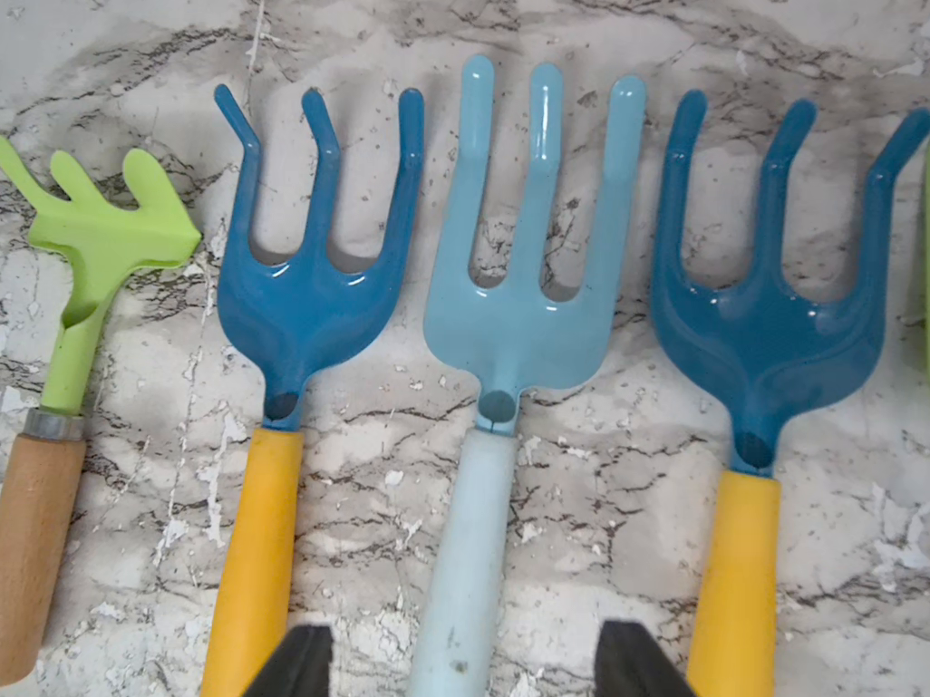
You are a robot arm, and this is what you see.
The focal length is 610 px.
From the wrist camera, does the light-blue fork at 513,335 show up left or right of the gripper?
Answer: Right
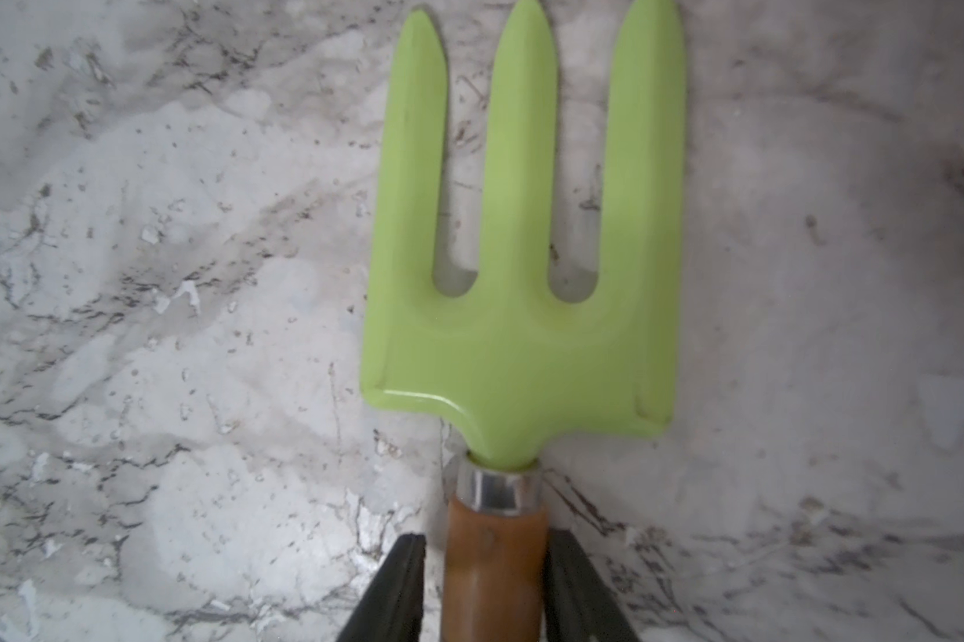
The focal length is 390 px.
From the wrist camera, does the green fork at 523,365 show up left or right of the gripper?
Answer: Right
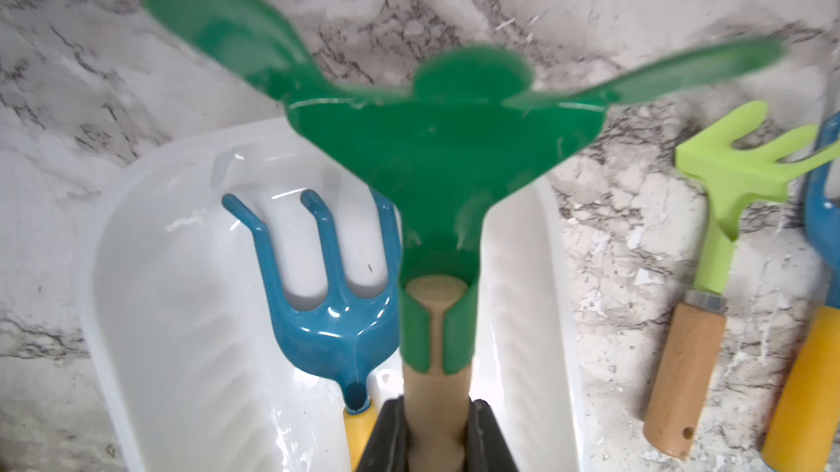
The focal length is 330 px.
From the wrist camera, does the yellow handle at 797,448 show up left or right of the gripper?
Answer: Right
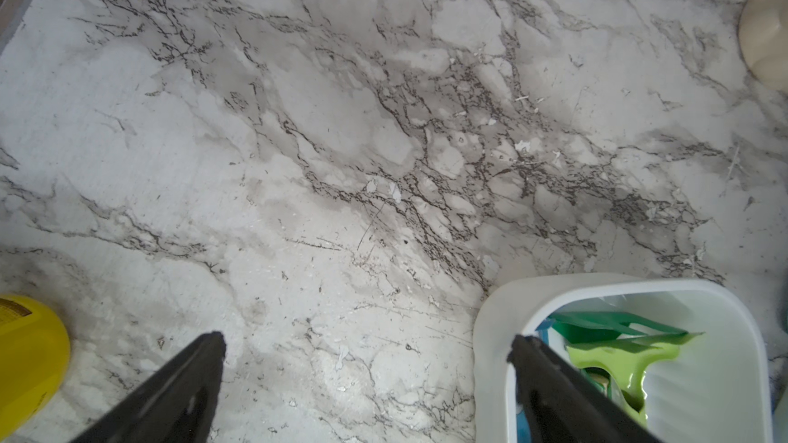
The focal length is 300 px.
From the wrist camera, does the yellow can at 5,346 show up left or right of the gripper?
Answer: Left
